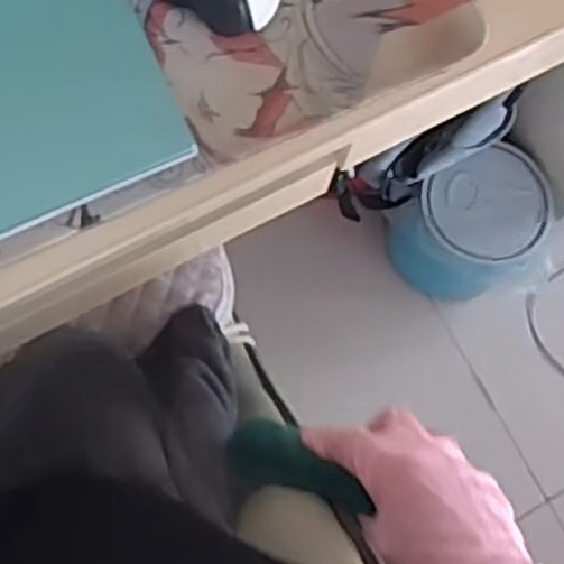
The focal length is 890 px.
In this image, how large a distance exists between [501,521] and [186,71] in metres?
0.287

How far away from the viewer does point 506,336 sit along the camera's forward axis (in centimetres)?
129.7

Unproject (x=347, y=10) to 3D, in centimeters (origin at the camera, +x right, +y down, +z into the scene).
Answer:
(3.8, -15.8, 50.3)

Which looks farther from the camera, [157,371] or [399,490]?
[157,371]

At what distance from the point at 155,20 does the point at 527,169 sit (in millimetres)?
704

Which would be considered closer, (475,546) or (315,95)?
(475,546)

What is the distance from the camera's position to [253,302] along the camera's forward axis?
48.90 inches

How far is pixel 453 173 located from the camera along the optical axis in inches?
43.48

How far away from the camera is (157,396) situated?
27.56 inches

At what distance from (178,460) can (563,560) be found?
0.852m

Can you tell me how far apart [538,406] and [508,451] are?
0.368 ft

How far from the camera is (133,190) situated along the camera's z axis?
0.476 m

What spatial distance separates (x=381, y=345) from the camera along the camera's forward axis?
125.4 cm

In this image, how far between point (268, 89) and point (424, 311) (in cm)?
78.3

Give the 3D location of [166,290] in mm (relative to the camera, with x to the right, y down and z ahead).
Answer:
(-106, 6, 830)

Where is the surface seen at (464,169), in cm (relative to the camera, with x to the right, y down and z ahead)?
(22.8, -14.1, 111.0)

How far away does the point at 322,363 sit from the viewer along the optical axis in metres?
1.259

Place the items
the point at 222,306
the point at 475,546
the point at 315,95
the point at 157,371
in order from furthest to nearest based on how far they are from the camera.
the point at 222,306
the point at 157,371
the point at 315,95
the point at 475,546

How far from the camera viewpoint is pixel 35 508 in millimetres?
598

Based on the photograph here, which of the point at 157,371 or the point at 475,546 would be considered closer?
the point at 475,546

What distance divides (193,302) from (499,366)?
621 mm

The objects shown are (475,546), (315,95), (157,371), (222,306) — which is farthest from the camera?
(222,306)

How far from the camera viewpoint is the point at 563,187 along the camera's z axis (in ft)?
3.615
